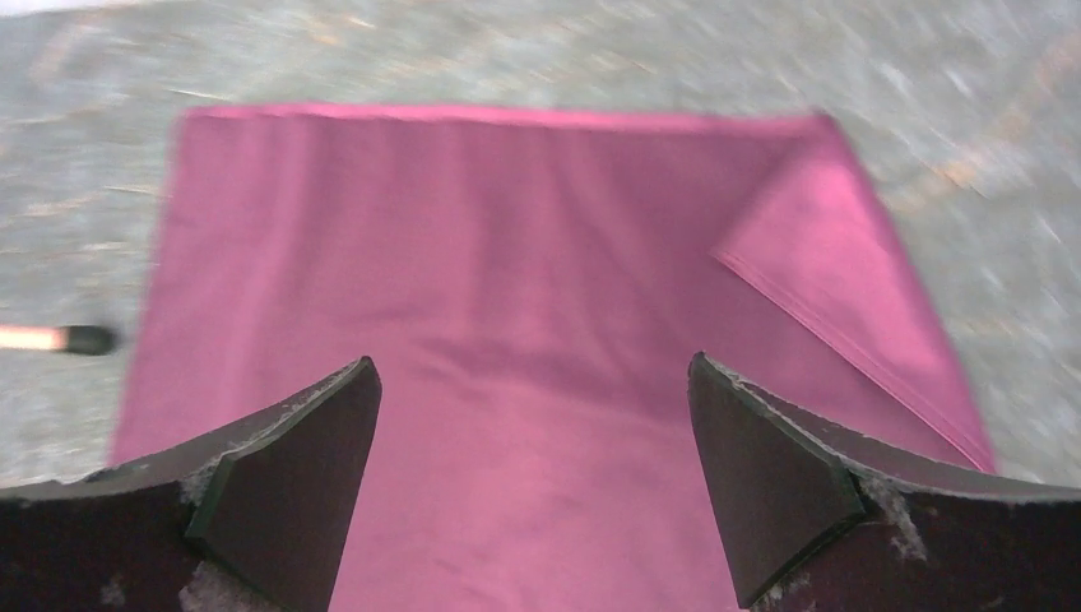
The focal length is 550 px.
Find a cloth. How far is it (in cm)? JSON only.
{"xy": [527, 251], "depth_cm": 28.5}
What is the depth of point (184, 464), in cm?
7.8
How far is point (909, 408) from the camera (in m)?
0.23
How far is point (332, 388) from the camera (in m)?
0.12
